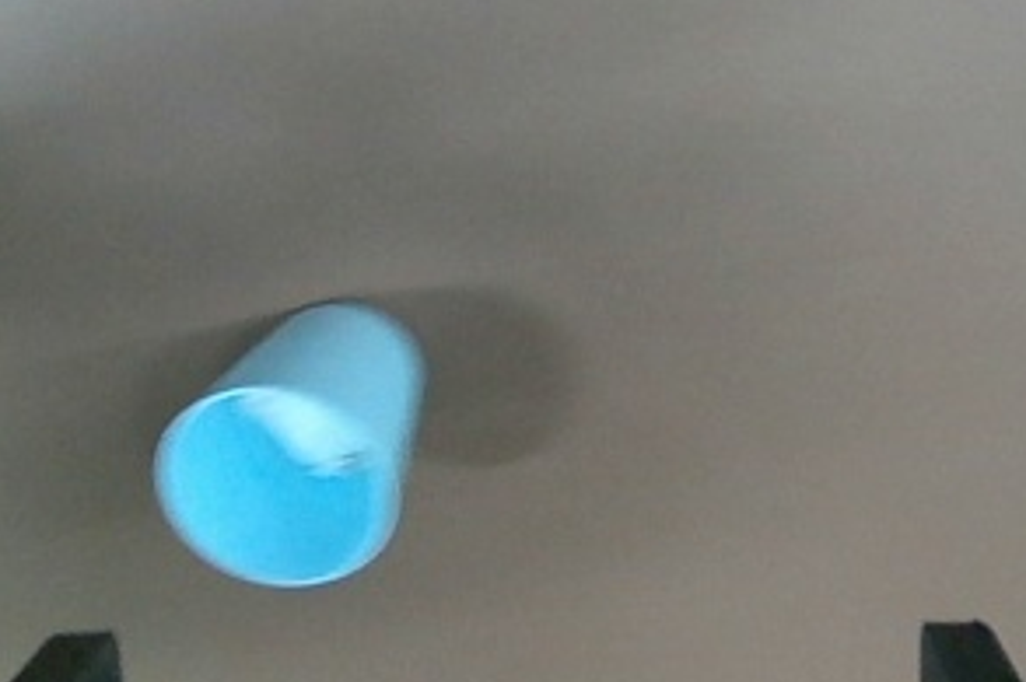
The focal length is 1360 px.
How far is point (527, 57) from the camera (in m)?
0.46
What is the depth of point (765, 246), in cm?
47.5
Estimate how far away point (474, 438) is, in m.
0.52
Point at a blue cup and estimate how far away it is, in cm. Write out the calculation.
Location: (288, 449)
Endpoints: (200, 554), (419, 358)
Apparent span = sqrt((419 - 200)**2 + (554 - 358)**2) = 294 px
Physical span ~ 10.0 cm
Distance from the camera = focal length * physical span / apparent span = 1360 * 10.0 / 294 = 46.3 cm
